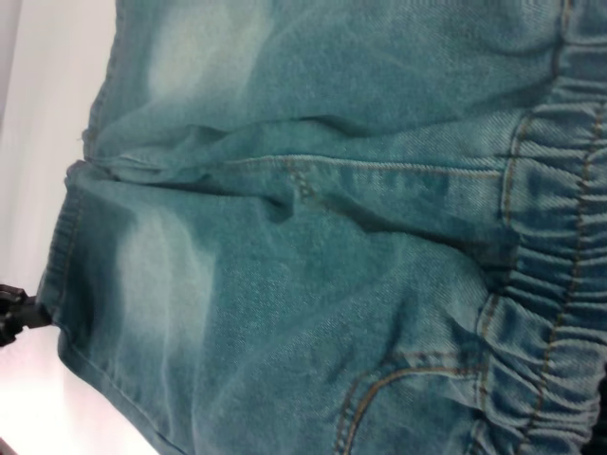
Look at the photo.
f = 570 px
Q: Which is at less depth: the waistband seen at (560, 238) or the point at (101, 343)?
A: the waistband seen at (560, 238)
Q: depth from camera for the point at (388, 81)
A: about 28.8 centimetres
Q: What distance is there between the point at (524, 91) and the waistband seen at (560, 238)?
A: about 6.2 centimetres
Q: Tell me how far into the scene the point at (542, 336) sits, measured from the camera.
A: about 21.1 centimetres
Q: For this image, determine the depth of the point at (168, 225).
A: about 42.4 centimetres
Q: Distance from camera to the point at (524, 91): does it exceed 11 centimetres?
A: yes
